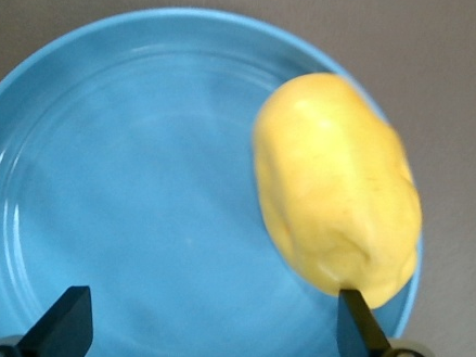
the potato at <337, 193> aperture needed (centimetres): 6.0
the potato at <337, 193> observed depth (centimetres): 14.0
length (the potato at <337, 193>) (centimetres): 8.8
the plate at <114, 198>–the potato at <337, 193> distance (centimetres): 10.4
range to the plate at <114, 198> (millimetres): 190
